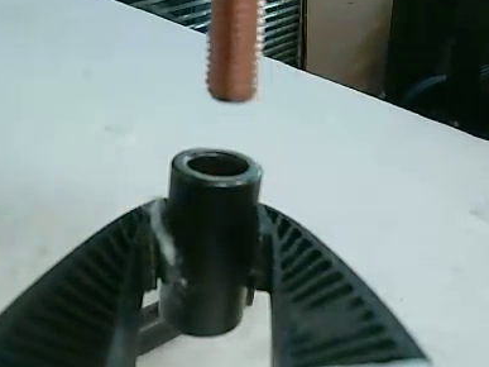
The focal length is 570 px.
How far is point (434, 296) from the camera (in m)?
0.290
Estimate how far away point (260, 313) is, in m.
0.268
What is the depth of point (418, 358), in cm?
8.5
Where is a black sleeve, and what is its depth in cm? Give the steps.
Pixel: (214, 244)
Edge pixels: (197, 336), (210, 149)
Span in the image = √((210 − 197)² + (336 − 149)²) = 187 px
True span ≈ 4.2 cm
Distance = focal length × true span ÷ span in the image = 570 × 4.2 ÷ 187 = 12.8 cm
